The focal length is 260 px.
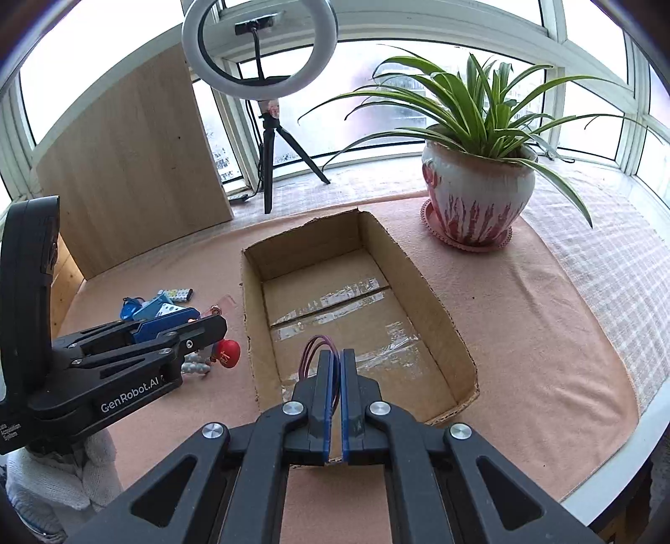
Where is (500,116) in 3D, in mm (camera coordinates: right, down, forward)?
(174, -184, 186)

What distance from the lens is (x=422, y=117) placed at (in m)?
0.51

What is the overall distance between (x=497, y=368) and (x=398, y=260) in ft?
0.53

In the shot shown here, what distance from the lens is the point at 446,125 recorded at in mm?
252

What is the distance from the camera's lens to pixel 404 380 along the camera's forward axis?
23.2 cm

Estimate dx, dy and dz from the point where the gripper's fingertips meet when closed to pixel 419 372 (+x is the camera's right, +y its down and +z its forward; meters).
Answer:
(0.080, 0.043, 0.105)

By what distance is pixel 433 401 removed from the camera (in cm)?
21.4

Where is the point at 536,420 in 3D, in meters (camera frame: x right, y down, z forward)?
(0.203, 0.132, 0.178)

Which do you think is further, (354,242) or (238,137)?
(238,137)

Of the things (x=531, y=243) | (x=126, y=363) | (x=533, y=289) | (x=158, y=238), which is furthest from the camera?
(x=158, y=238)

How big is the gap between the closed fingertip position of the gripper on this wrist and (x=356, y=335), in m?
0.15

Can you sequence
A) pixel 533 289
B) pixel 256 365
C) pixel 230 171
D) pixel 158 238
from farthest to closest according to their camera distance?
pixel 230 171 > pixel 158 238 > pixel 533 289 > pixel 256 365

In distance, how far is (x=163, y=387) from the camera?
8.8 centimetres

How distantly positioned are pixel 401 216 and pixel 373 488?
378mm

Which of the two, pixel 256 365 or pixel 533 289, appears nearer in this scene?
pixel 256 365

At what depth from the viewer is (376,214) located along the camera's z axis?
414 mm

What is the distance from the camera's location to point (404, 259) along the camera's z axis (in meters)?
0.26

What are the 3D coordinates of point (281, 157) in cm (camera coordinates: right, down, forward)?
(-13.2, -32.2, 55.6)

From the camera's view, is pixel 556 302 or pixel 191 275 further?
pixel 191 275

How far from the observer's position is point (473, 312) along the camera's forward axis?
0.27 metres

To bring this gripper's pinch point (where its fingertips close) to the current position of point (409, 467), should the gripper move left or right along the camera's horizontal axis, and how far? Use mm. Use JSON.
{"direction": "right", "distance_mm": 17}

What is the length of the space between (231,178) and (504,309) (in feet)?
2.09

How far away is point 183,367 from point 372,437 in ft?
0.82

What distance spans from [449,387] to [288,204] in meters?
0.43

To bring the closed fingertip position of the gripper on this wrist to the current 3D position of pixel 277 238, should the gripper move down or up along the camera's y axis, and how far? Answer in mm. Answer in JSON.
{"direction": "up", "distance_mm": 102}

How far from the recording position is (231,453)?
6.1 centimetres

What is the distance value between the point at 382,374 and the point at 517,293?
207mm
